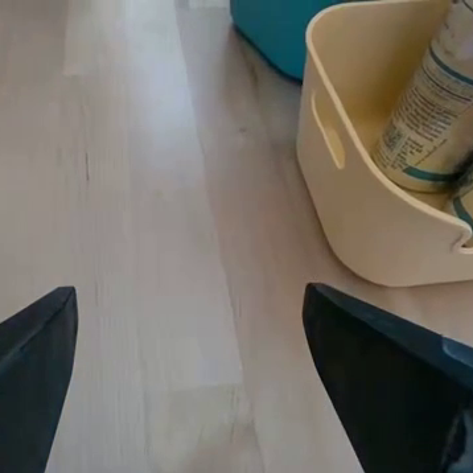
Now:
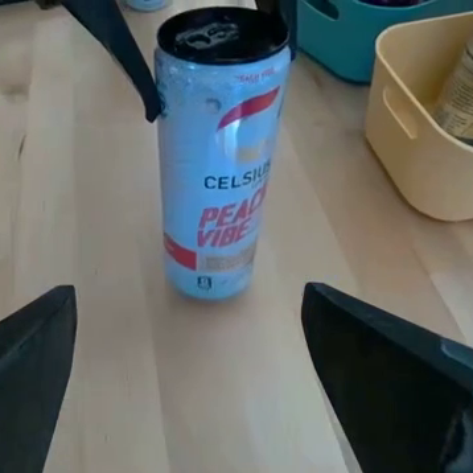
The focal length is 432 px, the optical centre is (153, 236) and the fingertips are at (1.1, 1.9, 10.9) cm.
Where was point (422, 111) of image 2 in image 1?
[350, 132]
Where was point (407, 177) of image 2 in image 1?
[333, 219]
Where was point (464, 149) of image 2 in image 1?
[403, 200]
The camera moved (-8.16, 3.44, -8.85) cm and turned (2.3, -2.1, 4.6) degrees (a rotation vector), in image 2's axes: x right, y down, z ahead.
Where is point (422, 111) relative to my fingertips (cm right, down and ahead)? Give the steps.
Match in image 1: (350, 132)
Lens distortion: small
Corrected for the turn = (350, 132) rotated by (-2.3, 2.1, -4.6) degrees = (359, 132)
Parallax in x = 359 - 422 = -63 px
Pixels from centre = 359 - 153 = 206 px
Depth = (focal length * move right - pixels from centre * move ahead) / parallax = (432 * (-8.16) - 206 * (-8.85)) / (-63) = (-3525.12 - (-1823.1)) / (-63) = -1702.02 / (-63) = 27.0 cm
Right of the camera: about 17.0 cm
Down from the camera: about -7.9 cm
From the fingertips = (right, down, depth) - fingertips = (17.0, -7.9, 27.0) - (1.1, 1.9, 10.9) = (15.9, -9.8, 16.1) cm
Between the fingers? no
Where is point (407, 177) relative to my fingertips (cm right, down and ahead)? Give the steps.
Match in image 1: (333, 219)
Lens distortion: small
Corrected for the turn = (333, 219) rotated by (-2.3, 2.1, -4.6) degrees = (350, 221)
Parallax in x = 350 - 407 = -57 px
Pixels from centre = 350 - 153 = 197 px
Depth = (focal length * move right - pixels from centre * move ahead) / parallax = (432 * (-8.16) - 197 * (-8.85)) / (-57) = (-3525.12 - (-1743.45)) / (-57) = -1781.67 / (-57) = 31.3 cm
Right of the camera: about 18.6 cm
Down from the camera: about -4.3 cm
From the fingertips = (right, down, depth) - fingertips = (18.6, -4.3, 31.3) - (1.1, 1.9, 10.9) = (17.5, -6.2, 20.4) cm
Between the fingers? no
